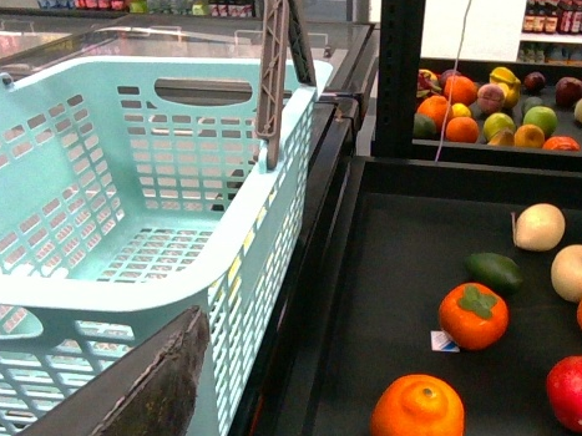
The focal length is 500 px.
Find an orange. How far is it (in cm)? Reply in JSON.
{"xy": [418, 424], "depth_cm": 45.5}
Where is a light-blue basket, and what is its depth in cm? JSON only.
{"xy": [112, 204], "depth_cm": 54.9}
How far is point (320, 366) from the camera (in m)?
0.514
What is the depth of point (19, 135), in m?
0.427
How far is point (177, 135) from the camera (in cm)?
53.6
